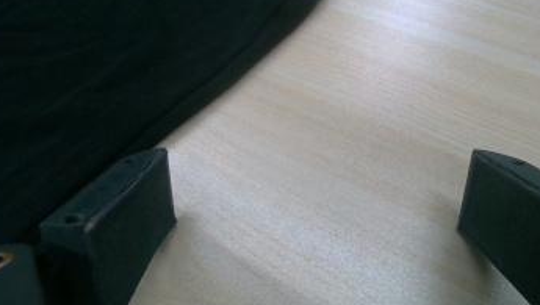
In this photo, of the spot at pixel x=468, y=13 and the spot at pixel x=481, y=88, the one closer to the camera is the spot at pixel x=481, y=88.
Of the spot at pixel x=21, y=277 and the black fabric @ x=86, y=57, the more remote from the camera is the black fabric @ x=86, y=57.
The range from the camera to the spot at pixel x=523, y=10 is 15.4 cm.
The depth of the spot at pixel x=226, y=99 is 12.9 cm.
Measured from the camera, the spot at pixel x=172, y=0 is 15.8 cm away.
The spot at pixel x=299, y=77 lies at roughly 13.4 cm from the camera.
